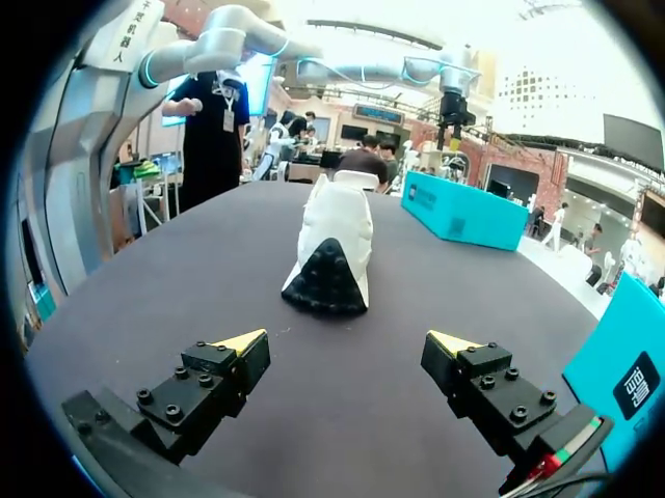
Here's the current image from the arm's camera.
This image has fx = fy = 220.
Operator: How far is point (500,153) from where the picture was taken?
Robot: About 5311 mm
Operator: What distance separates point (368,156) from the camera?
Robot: About 1979 mm
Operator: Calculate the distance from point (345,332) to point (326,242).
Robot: About 85 mm
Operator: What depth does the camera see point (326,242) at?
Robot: About 180 mm
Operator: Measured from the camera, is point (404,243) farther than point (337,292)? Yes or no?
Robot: Yes
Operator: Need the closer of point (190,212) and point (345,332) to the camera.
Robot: Point (345,332)
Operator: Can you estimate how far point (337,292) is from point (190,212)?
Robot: About 469 mm
